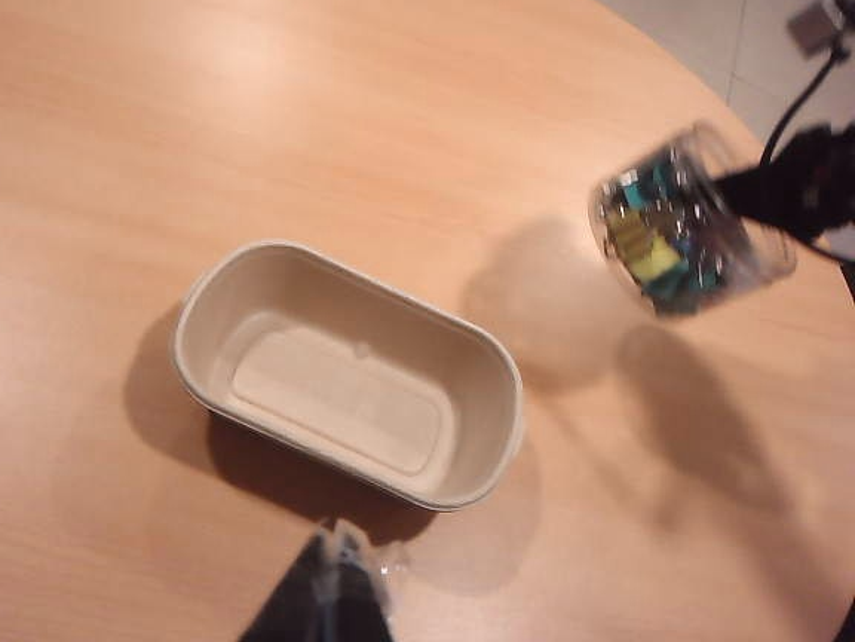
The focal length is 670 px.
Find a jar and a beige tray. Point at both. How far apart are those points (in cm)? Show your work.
Jar: at (668, 234), depth: about 36.1 cm
Beige tray: at (293, 344), depth: about 40.7 cm
Gap across the image: about 21.7 cm
Depth gap = 40.7 - 36.1 = 4.6 cm
Straight-line distance = sqrt(gap across the image^2 + depth gap^2) = sqrt(21.7^2 + 4.6^2) = 22.2 cm
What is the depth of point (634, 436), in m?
0.442
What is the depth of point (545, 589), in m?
0.368
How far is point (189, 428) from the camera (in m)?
0.366
